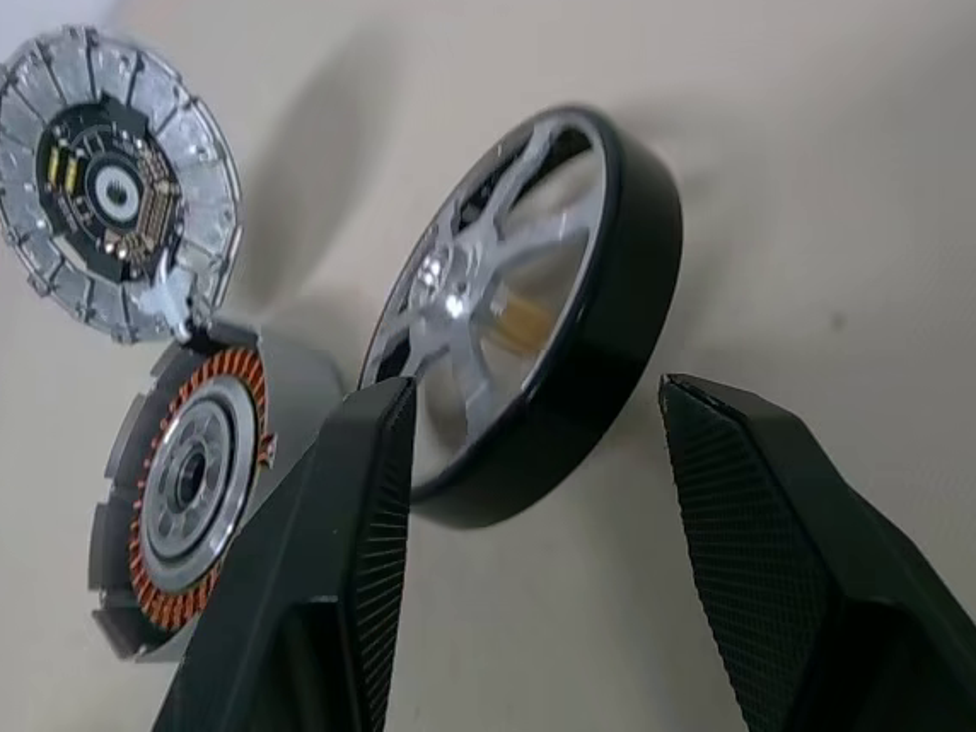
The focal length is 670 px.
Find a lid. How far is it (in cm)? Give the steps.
Position in the image: (108, 176)
Edges: (30, 40), (193, 328)
Size in pixels = sqrt((193 - 30)^2 + (328 - 40)^2) = 331 px
Physical size: about 9.5 cm
Depth = focal length * physical size / size in pixels = 670 * 9.5 / 331 = 19.2 cm
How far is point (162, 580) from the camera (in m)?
0.179
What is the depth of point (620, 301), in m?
0.099
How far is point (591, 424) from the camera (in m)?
0.101
